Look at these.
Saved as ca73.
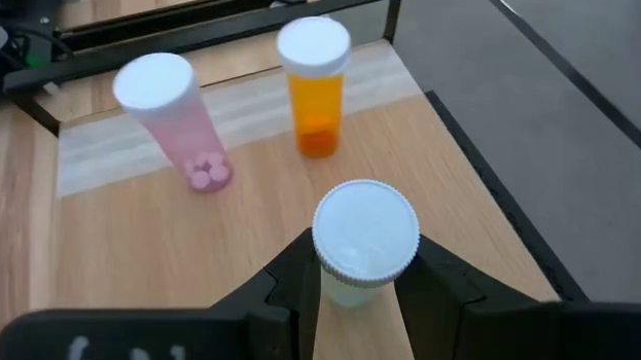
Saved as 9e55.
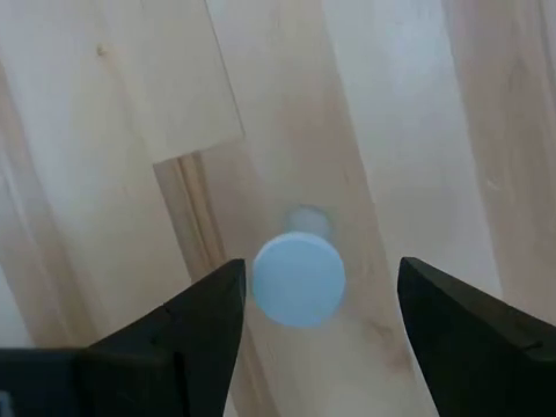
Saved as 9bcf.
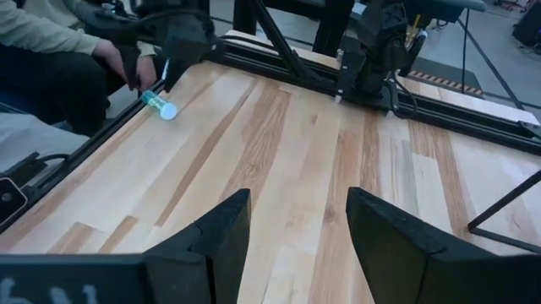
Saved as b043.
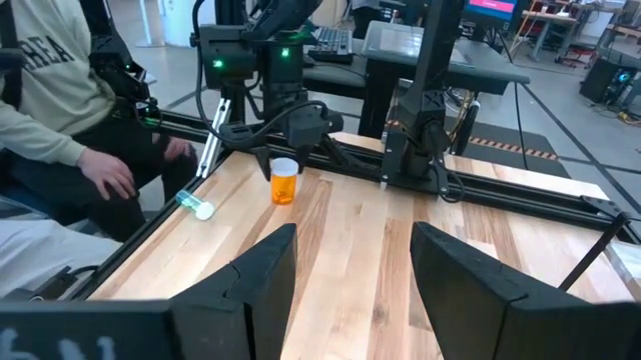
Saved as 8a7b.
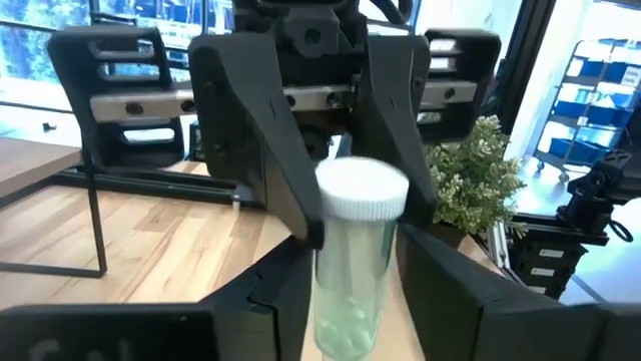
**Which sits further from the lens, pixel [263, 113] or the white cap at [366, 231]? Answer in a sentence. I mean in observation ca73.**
Comparing the white cap at [366, 231] with pixel [263, 113], the object at greater depth is pixel [263, 113].

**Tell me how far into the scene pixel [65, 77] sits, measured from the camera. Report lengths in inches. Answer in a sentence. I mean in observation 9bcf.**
Judging by eye, pixel [65, 77] is 32.0 in from the camera.

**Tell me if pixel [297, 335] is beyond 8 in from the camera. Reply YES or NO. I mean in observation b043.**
YES

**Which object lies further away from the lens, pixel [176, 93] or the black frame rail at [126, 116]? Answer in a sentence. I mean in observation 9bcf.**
Of pixel [176, 93] and the black frame rail at [126, 116], the one sitting further away is pixel [176, 93].

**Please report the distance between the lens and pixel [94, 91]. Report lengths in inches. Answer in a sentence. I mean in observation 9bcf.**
Looking through the camera, pixel [94, 91] is about 34.6 in away.

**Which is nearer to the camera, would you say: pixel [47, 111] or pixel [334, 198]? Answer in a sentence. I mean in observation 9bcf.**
Of pixel [47, 111] and pixel [334, 198], the lower depth value goes to pixel [334, 198].

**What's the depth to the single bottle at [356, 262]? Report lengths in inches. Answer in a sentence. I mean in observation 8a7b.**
The single bottle at [356, 262] is at a depth of 3.7 in.

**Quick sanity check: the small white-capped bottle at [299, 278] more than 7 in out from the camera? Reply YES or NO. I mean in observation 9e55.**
NO

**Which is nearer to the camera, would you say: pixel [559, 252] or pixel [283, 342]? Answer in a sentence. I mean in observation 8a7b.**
Measured from the camera, the closer of pixel [559, 252] and pixel [283, 342] is pixel [283, 342].

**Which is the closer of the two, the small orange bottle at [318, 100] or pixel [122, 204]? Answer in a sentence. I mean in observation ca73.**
Of the small orange bottle at [318, 100] and pixel [122, 204], the camera is closer to the small orange bottle at [318, 100].

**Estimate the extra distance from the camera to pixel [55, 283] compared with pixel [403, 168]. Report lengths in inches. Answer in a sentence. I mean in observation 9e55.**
Relative to the camera, pixel [55, 283] is deeper than pixel [403, 168] by 1.2 in.

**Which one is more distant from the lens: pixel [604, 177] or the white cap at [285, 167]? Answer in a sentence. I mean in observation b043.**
Between pixel [604, 177] and the white cap at [285, 167], the object deeper in the scene is pixel [604, 177].

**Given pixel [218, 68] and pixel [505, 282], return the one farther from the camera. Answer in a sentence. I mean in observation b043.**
Of the pair pixel [218, 68] and pixel [505, 282], the one farther out is pixel [218, 68].

